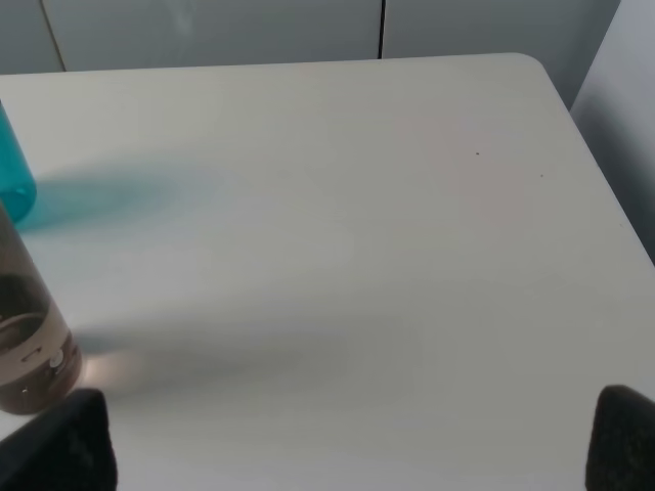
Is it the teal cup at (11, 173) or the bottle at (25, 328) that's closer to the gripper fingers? the bottle
